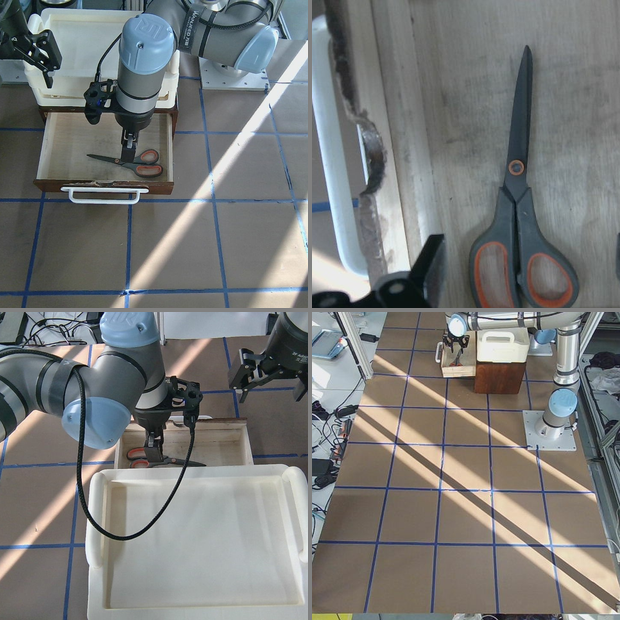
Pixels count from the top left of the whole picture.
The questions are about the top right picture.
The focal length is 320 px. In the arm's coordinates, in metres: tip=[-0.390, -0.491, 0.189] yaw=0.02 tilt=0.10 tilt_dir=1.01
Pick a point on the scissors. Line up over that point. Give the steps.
Scissors: pixel (517, 226)
Spot straight below the gripper: (522, 208)
Offset right in the picture ~ -0.004 m
Offset up in the picture ~ -0.012 m
Picture right, in the arm's axes = (cos(yaw), sin(yaw)) = (cos(0.02), sin(0.02)) = (1.000, 0.020)
Picture up, in the arm's axes = (-sin(yaw), cos(yaw)) = (-0.020, 1.000)
Move = offset right * picture right + offset up * picture up = -0.004 * (1.000, 0.020) + (-0.012) * (-0.020, 1.000) = (-0.004, -0.012) m
Target = tip + move = (-0.390, -0.491) + (-0.004, -0.012) = (-0.394, -0.503) m
Distance to move = sqrt((-0.004)**2 + (-0.012)**2) = 0.013 m
Already lined up (within 0.02 m)? 0.013 < 0.02, so yes
